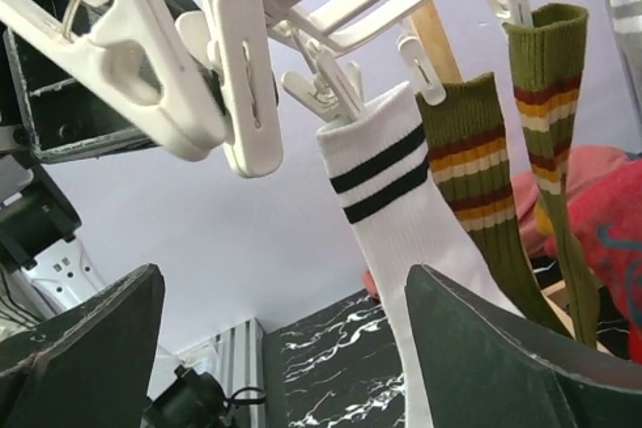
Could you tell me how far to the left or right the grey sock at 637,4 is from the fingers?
right 8.9 inches

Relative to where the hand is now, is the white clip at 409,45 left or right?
right

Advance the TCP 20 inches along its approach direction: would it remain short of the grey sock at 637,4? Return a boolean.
false

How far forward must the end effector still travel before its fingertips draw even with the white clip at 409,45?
8.4 inches

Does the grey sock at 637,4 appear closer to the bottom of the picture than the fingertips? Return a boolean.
false

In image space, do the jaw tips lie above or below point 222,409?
above

